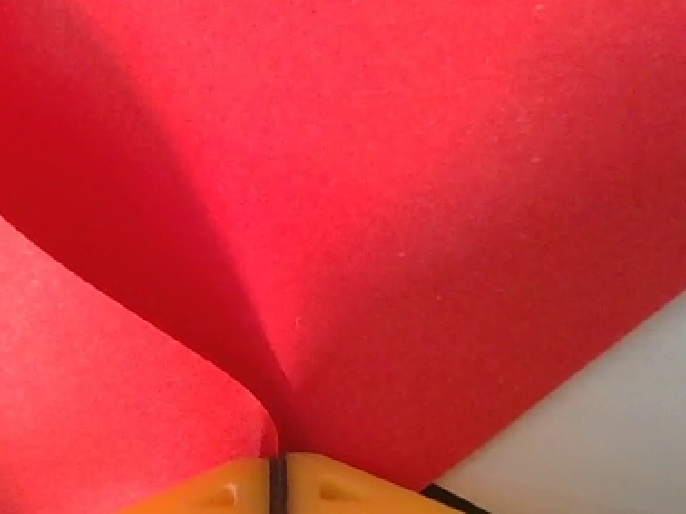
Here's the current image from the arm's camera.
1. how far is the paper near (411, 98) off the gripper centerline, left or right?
right 0.013 m
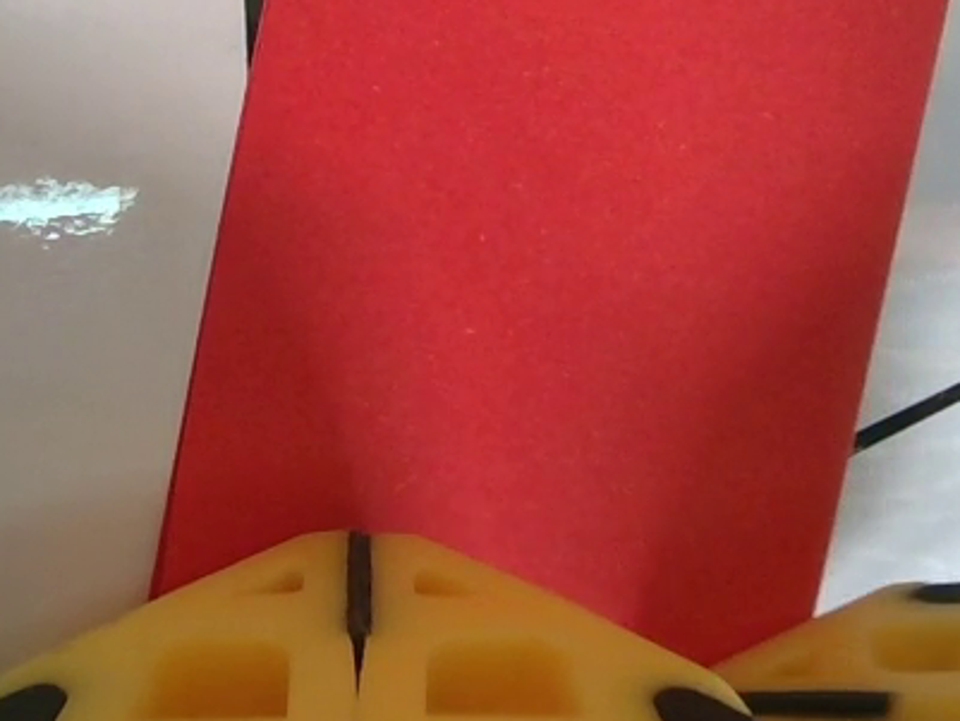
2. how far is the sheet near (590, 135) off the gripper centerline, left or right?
right 0.025 m
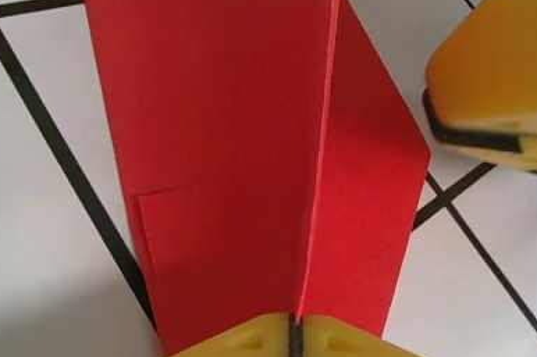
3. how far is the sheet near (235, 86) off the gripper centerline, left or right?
left 0.016 m
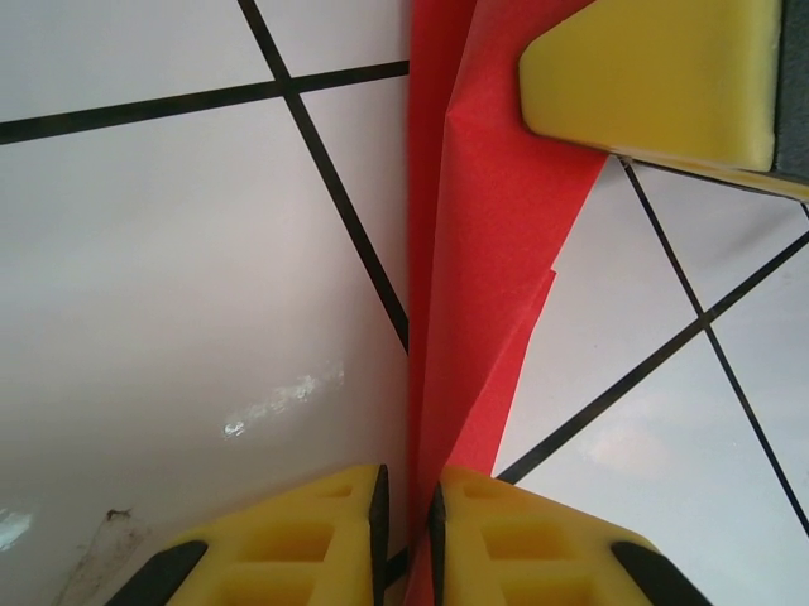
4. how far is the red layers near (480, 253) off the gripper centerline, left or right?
right 0.013 m
